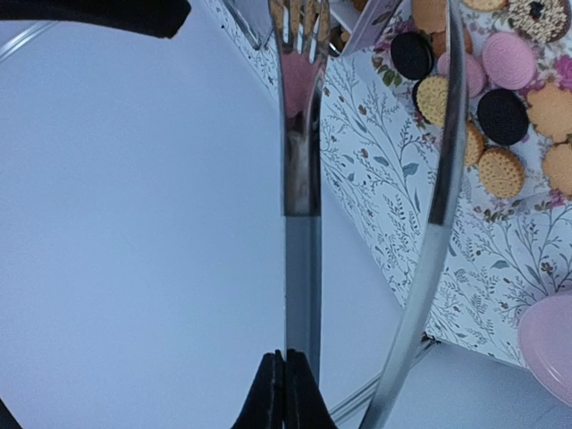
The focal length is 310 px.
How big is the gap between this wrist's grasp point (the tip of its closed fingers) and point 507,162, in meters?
0.24

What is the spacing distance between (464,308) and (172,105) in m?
0.66

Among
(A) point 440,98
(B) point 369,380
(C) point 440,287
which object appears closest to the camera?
(A) point 440,98

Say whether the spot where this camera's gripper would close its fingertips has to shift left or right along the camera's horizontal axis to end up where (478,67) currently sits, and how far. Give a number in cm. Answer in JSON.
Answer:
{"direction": "right", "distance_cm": 15.1}

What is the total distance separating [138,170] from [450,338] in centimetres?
68.4

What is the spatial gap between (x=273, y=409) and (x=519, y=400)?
52.1cm

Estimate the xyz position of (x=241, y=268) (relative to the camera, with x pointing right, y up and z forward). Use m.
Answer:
(-0.080, -0.112, 0.576)

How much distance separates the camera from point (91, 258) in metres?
0.52

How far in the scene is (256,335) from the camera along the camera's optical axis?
1.856 ft

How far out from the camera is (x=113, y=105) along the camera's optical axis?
562mm

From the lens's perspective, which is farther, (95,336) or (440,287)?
(95,336)

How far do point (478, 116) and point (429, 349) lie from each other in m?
0.58

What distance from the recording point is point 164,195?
564 millimetres

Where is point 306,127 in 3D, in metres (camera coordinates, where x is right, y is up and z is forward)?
(0.007, 0.025, 0.090)

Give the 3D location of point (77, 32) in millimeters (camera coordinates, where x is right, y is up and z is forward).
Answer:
(-522, 450, 558)

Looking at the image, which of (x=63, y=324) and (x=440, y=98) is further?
(x=63, y=324)

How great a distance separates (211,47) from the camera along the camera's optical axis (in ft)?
2.02

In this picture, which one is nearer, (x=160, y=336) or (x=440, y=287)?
(x=440, y=287)

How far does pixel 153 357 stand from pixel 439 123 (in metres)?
0.61

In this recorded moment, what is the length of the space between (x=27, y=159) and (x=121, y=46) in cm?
33.9

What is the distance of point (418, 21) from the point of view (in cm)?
20.2

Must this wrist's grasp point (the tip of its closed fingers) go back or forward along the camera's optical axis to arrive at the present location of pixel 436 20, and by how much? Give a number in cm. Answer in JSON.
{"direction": "forward", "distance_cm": 9.1}

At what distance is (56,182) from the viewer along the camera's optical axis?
0.52m

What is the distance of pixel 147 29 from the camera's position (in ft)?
0.28

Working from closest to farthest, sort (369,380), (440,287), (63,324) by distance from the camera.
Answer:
(440,287), (63,324), (369,380)

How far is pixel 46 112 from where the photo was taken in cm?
52.8

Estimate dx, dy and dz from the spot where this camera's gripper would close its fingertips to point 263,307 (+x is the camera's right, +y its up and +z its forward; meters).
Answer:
(-0.040, -0.136, 0.481)
